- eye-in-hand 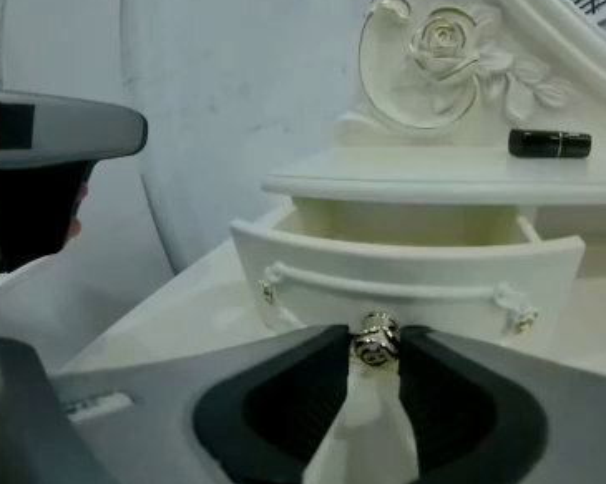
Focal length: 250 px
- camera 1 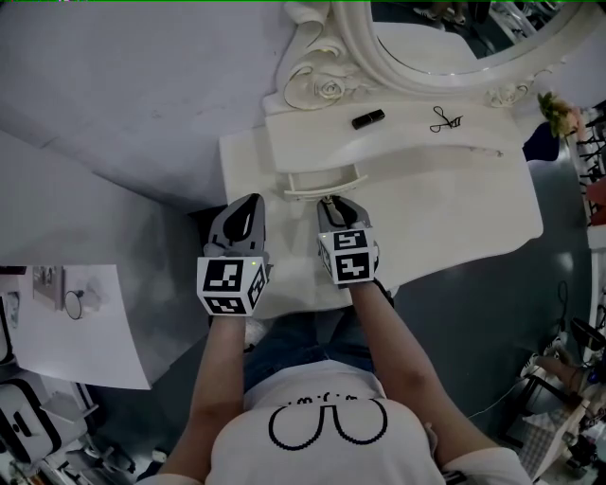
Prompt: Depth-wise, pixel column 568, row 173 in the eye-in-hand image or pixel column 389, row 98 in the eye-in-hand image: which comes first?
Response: The closer one is pixel column 568, row 173 in the eye-in-hand image.

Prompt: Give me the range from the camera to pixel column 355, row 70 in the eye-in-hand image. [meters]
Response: Somewhere near 0.239m.

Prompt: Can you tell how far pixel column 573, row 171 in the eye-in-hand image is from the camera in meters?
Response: The depth is 0.092m.

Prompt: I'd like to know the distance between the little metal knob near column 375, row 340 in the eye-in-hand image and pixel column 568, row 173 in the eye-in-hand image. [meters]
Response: The distance is about 0.149m.

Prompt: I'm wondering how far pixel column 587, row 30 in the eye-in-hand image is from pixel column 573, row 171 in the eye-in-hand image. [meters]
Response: Close to 0.150m.

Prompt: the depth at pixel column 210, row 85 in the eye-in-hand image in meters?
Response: Approximately 0.351m.

